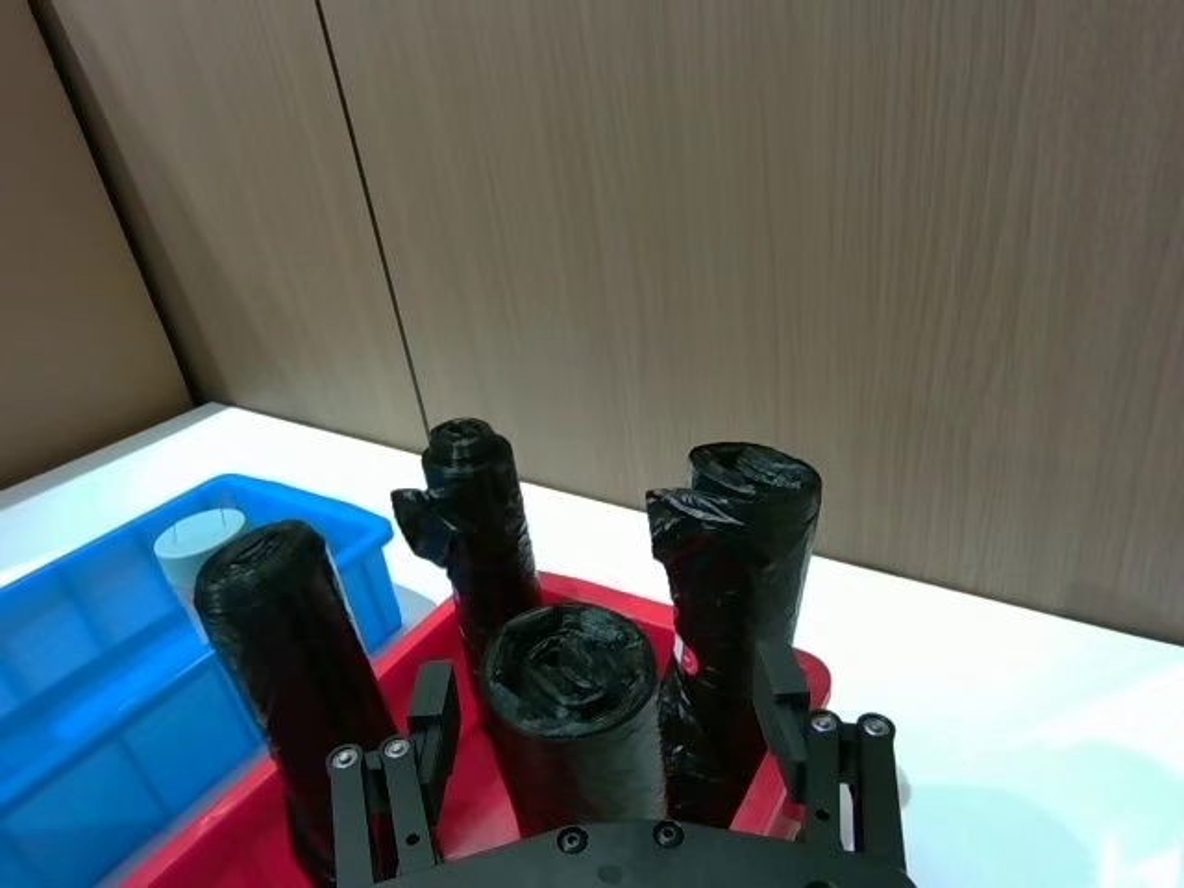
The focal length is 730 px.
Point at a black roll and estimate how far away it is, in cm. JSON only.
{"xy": [568, 670], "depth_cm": 17.5}
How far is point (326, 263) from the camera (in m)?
0.628
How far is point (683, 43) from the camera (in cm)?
37.3
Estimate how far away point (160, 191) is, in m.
0.729
